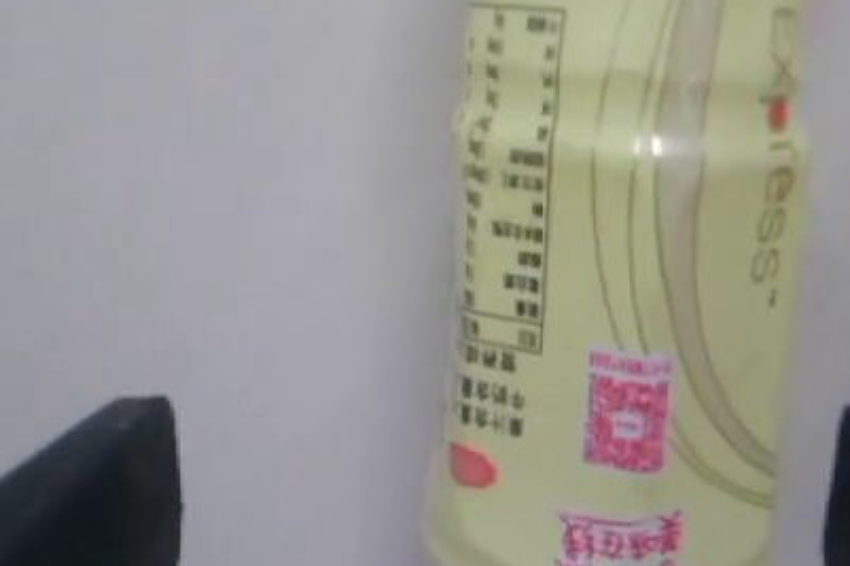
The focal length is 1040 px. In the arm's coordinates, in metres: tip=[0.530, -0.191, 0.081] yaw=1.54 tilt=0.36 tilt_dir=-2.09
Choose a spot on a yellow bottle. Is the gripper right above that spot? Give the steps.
Yellow bottle: pixel (628, 126)
Going straight down, the gripper lands at: (601, 359)
Error right in the picture ≈ 0.003 m
Error up in the picture ≈ 0.035 m
Picture right, in the arm's axes = (cos(yaw), sin(yaw)) = (cos(1.54), sin(1.54)) = (0.031, 1.000)
Picture up, in the arm's axes = (-sin(yaw), cos(yaw)) = (-1.000, 0.031)
Move = error right × picture right + error up × picture up = 0.003 × (0.031, 1.000) + 0.035 × (-1.000, 0.031) = (-0.035, 0.004) m
Target = tip + move = (0.530, -0.191) + (-0.035, 0.004) = (0.495, -0.187) m
Distance to move = √((-0.035)² + 0.004²) = 0.035 m
Lined up (within 0.02 m)? 0.035 ≥ 0.02, so no
